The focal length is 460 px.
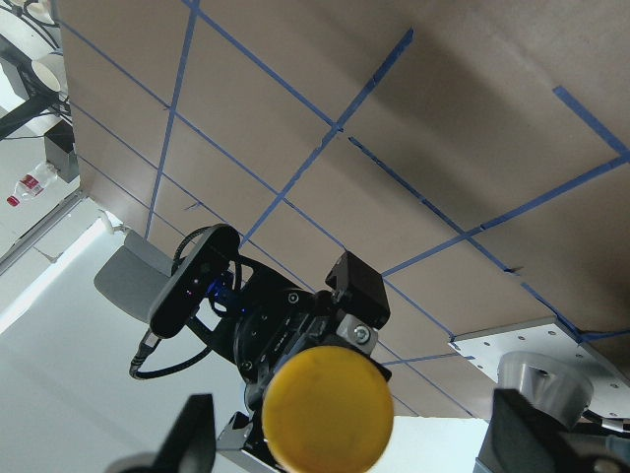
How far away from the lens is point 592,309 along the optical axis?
2.069 ft

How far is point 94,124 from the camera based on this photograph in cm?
96.8

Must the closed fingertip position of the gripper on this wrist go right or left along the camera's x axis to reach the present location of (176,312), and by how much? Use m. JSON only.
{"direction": "left", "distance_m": 0.110}

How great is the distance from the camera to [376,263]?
0.828 meters

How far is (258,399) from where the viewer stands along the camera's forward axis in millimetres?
296

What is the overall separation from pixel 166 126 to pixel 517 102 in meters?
0.606

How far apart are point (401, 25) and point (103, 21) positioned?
48.3 centimetres

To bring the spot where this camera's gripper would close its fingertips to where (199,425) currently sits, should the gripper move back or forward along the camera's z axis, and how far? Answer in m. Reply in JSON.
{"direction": "back", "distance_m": 0.033}

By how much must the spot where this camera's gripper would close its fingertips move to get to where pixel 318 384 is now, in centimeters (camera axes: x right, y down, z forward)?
(-1.1, 1.1, 5.5)

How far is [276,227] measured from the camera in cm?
91.6

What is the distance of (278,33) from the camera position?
546 millimetres

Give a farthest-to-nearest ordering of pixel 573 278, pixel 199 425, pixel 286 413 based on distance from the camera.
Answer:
1. pixel 573 278
2. pixel 286 413
3. pixel 199 425

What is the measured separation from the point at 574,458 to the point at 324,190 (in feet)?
2.123

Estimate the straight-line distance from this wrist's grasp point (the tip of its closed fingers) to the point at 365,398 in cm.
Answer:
5.6

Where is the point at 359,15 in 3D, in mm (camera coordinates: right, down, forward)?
(45, -232, 476)

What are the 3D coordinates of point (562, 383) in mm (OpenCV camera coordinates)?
(397, 234, 735)

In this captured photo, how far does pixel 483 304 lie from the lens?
0.752m

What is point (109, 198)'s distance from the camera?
1.259 metres

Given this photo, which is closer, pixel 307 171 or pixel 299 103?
pixel 299 103

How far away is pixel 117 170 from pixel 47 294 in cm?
101.8

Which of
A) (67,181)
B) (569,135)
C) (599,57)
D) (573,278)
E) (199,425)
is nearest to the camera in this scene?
(199,425)

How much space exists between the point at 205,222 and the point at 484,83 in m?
0.747

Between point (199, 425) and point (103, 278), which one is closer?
point (199, 425)

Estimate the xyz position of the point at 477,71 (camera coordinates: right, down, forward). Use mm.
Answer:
(161, -167, 456)

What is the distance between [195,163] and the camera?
88.1 cm

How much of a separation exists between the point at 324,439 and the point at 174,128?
0.729 meters

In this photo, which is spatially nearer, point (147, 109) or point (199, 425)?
point (199, 425)
